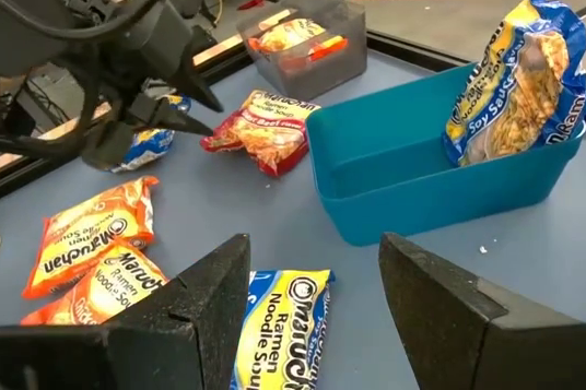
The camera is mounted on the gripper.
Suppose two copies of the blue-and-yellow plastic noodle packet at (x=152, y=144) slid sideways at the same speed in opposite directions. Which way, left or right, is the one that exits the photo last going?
Right.
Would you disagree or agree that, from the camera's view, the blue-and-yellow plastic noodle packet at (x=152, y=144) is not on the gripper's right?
Agree.
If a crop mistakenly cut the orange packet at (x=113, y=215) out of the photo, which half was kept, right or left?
Right.
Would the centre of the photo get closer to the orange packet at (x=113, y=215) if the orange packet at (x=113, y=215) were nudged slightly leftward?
No.
